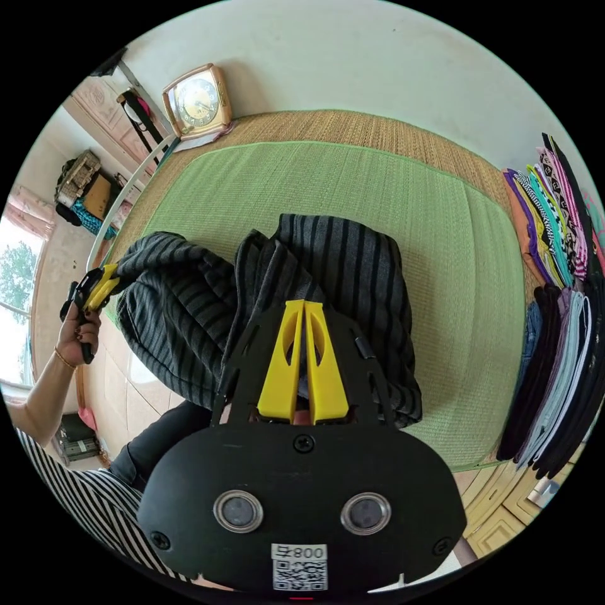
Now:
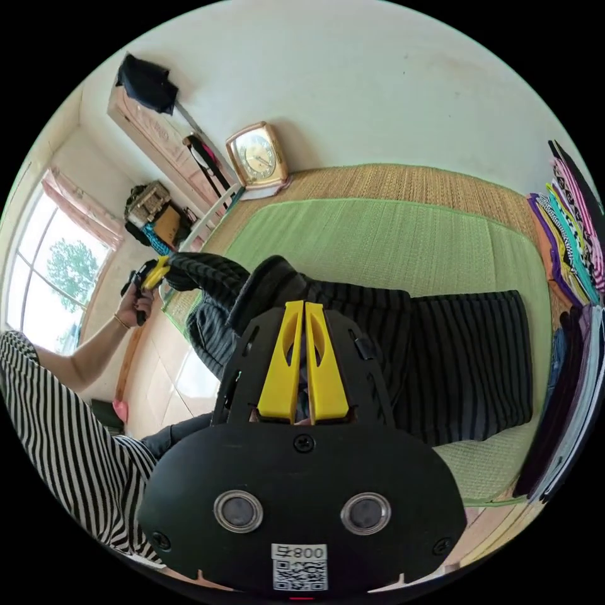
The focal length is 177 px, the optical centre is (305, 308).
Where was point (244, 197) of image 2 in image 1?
[178, 148]
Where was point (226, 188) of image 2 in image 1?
[158, 142]
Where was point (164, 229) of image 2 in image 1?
[94, 203]
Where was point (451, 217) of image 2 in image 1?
[425, 172]
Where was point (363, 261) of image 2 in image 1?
[323, 211]
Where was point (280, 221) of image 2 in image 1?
[218, 169]
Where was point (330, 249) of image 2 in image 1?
[281, 197]
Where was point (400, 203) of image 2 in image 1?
[367, 150]
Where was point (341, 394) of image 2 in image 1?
on the gripper
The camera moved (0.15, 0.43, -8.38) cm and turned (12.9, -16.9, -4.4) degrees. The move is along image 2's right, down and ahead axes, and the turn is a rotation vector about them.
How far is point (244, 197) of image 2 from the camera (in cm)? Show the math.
Same point in image 1: (178, 148)
Lens distortion: too large to triangulate
Depth by eye ≈ 81.9 cm
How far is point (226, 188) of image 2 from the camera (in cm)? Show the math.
Same point in image 1: (158, 142)
Lens distortion: too large to triangulate
Depth by eye ≈ 90.3 cm
